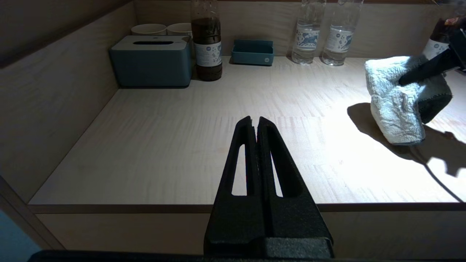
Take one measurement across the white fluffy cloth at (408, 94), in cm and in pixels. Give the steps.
Actual span ≈ 13.6 cm
Edges: (404, 56), (415, 143)
Span in pixels = √((415 - 404)² + (143 - 56)²) = 88 px
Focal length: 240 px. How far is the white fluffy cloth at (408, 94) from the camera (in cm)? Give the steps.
Distance from the camera = focal length · actual span / span in pixels = 240 · 13.6 / 88 = 37.1 cm
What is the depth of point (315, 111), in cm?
43.2
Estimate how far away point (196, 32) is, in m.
0.46
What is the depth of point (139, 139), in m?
0.36
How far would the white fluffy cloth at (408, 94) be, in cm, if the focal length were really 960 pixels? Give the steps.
Distance from the camera = focal length · actual span / span in pixels = 960 · 13.6 / 88 = 148.4 cm
